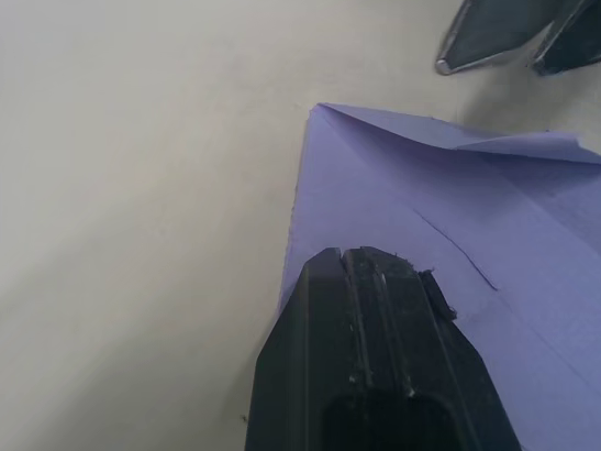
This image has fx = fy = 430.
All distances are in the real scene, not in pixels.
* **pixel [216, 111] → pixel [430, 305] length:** 9.9 cm
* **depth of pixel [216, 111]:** 13.9 cm
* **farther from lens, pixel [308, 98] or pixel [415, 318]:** pixel [308, 98]
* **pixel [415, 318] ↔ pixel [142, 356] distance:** 6.3 cm
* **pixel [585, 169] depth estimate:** 12.4 cm
